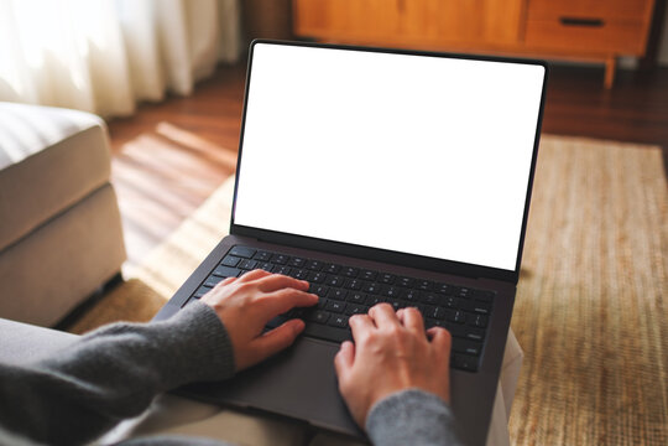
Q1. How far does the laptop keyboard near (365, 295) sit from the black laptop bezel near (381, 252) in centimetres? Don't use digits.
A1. Eight centimetres.

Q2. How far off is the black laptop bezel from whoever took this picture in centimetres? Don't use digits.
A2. Ninety-eight centimetres.

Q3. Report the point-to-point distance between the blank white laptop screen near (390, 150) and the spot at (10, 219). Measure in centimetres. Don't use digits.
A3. Sixty centimetres.

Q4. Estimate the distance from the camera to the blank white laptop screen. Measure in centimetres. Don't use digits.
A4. Ninety-nine centimetres.

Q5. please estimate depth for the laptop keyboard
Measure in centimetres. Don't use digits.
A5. Ninety-two centimetres.

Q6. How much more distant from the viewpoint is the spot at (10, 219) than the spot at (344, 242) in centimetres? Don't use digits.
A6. Thirty centimetres.

